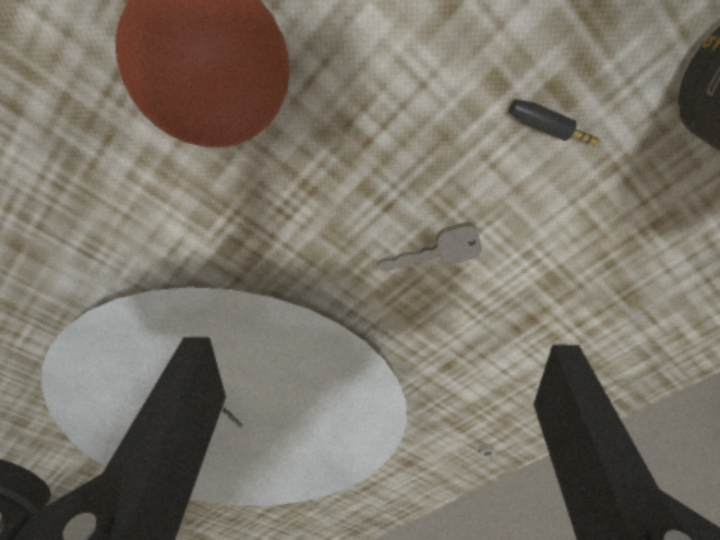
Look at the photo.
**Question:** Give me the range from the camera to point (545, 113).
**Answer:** Approx. 17.8 cm

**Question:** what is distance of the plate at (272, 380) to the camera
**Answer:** Approx. 28.2 cm

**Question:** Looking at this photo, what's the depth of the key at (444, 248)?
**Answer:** Approx. 22.2 cm

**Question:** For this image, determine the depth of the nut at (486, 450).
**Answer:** Approx. 32.8 cm

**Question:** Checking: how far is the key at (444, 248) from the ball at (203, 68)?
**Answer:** Approx. 13.4 cm

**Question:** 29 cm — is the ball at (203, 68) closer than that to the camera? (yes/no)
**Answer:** Yes

